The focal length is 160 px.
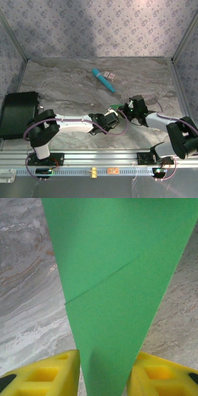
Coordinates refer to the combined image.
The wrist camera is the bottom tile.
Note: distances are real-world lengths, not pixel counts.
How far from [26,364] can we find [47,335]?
3.1 cm

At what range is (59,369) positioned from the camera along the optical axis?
68 mm

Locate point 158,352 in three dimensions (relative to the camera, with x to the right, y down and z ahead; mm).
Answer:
(41, 38, 111)

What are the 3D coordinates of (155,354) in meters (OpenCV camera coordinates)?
(0.039, 0.040, 0.111)

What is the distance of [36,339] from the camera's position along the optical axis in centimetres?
13.0

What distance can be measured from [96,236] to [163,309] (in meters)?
0.071

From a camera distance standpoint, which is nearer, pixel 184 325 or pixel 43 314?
pixel 184 325

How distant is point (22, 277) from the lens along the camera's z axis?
0.136 meters

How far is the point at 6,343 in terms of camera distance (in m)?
0.136

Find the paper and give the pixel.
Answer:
(117, 280)

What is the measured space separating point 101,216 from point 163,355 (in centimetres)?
10.8

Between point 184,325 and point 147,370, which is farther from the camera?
point 184,325

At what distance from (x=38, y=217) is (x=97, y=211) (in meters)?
0.052

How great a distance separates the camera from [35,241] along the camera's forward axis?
135mm

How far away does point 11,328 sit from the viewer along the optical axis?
136 millimetres

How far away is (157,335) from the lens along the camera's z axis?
0.111 metres

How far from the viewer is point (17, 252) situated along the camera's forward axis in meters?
0.138

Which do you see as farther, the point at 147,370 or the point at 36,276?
the point at 36,276
